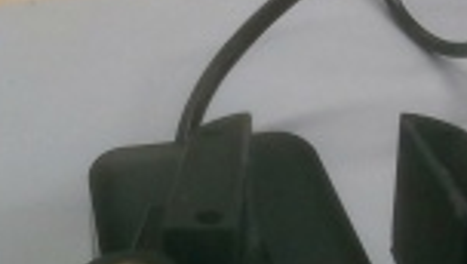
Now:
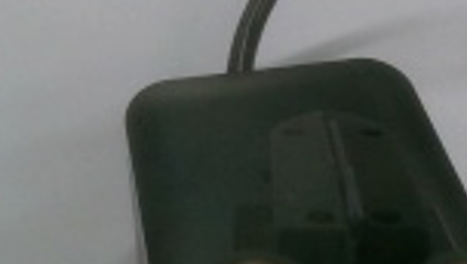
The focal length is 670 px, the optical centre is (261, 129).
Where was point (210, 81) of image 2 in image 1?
[160, 148]
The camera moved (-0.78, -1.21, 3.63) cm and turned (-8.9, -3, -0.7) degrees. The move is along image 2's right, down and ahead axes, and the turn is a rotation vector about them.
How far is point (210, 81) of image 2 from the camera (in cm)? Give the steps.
Match in image 1: (160, 148)
Lens distortion: small
With the camera's turn undone = (160, 148) rotated by (8.9, 3, 0.7) degrees = (195, 43)
Disparity in y = 43 − 81 = -38 px
Pixels from centre = 43 − 129 = -86 px
Depth = (focal length × move down − pixels from centre × move ahead) ÷ disparity = (670 × (-1.21) − (-86) × 3.63) ÷ (-38) = (-810.7 − (-312.18)) ÷ (-38) = -498.52 ÷ (-38) = 13.1 cm
